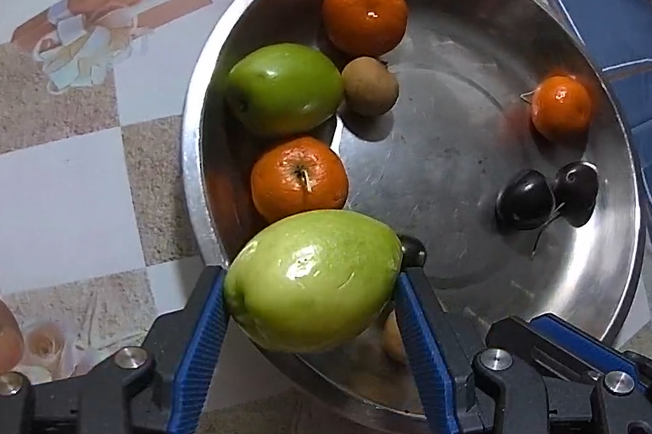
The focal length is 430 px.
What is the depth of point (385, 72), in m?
0.19
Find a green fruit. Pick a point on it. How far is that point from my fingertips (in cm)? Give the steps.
Where the fingertips would meet: pixel (307, 274), depth ≈ 13.1 cm
Green fruit: pixel (314, 277), depth ≈ 10.2 cm
Ahead = object depth − fingertip depth = 10.2 − 13.1 = -2.9 cm
Right of the fingertips ≈ 0.2 cm
Down from the fingertips ≈ -0.7 cm
Straight-line distance = √(ahead² + right² + down²) = √((-2.9)² + 0.2² + (-0.7)²) = 3.0 cm
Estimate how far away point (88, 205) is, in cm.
16.3
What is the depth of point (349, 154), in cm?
19.6
